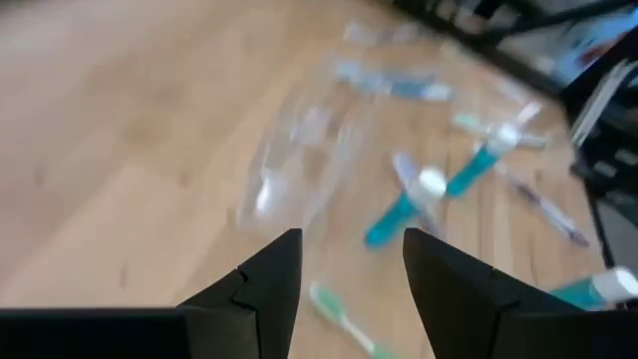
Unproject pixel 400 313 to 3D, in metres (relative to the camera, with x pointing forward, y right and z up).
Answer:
(0.272, 0.066, -0.111)

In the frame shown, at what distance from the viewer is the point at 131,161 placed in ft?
0.89

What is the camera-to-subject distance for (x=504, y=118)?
520mm

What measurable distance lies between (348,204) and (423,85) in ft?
0.91

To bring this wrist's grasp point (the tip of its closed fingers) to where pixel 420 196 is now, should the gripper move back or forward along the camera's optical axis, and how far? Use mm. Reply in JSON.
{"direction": "forward", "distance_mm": 139}

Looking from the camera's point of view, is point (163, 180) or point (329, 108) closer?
point (163, 180)

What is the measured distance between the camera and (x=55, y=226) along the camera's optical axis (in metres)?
0.22

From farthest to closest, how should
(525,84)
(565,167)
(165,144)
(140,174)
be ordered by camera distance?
(525,84) → (565,167) → (165,144) → (140,174)

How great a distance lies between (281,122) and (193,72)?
0.11 metres

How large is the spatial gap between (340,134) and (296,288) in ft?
0.96

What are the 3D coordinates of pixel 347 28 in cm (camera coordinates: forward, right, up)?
(51.6, 4.1, 24.8)

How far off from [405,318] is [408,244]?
0.20 meters

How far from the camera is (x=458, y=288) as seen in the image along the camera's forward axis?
71 millimetres

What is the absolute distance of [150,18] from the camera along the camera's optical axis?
377 millimetres

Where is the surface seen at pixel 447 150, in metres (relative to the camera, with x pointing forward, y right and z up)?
(0.422, 0.164, 0.043)

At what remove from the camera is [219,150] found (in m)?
0.31

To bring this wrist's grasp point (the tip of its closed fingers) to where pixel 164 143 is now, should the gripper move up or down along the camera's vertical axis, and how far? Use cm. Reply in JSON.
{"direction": "up", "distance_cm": 5.5}

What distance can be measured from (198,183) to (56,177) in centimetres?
10.2

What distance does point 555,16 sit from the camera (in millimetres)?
541

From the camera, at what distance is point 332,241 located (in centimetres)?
29.0

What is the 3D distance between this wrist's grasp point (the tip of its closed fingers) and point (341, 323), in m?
0.17

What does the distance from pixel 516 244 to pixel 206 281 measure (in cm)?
33.2

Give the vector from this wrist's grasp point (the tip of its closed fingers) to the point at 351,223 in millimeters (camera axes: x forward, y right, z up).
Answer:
(198, 18, -20)

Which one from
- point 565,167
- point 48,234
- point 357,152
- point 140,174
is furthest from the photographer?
point 565,167

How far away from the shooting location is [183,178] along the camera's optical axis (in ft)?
0.91

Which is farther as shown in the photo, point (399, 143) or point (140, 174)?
point (399, 143)
